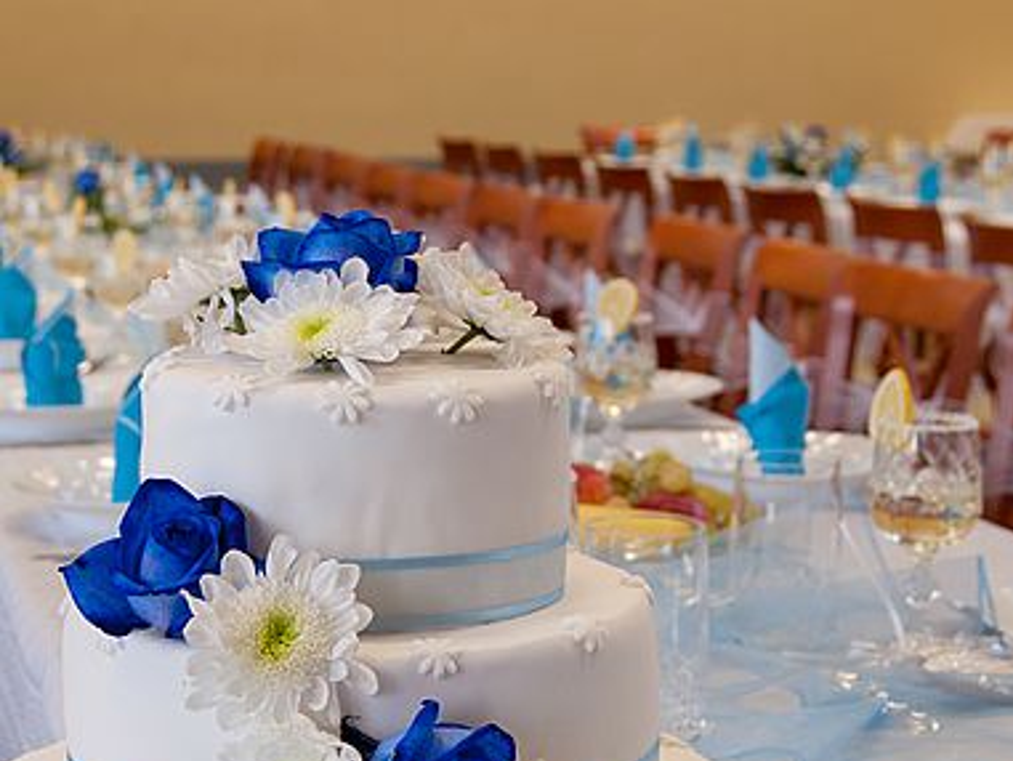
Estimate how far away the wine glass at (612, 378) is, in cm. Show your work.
Edges: (598, 319), (591, 460)
True size ≈ 17.2 cm
Size in pixels = √((598 − 591)² + (460 − 319)²) = 141 px
Focal length ≈ 2320 px
Depth = focal length × true size ÷ size in pixels = 2320 × 17.2 ÷ 141 = 283.0 cm
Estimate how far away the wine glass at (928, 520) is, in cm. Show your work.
Edges: (925, 408), (935, 633)
True size ≈ 18.4 cm
Size in pixels = √((935 − 925)² + (633 − 408)²) = 225 px
Depth = focal length × true size ÷ size in pixels = 2320 × 18.4 ÷ 225 = 189.7 cm
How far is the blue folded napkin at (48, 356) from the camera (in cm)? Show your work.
Edges: (61, 303), (61, 408)
True size ≈ 13.0 cm
Size in pixels = 408 − 303 = 105 px
Depth = focal length × true size ÷ size in pixels = 2320 × 13.0 ÷ 105 = 287.2 cm
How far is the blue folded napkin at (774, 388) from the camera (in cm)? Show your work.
Edges: (782, 343), (767, 474)
True size ≈ 13.4 cm
Size in pixels = √((782 − 767)² + (474 − 343)²) = 132 px
Depth = focal length × true size ÷ size in pixels = 2320 × 13.4 ÷ 132 = 235.5 cm
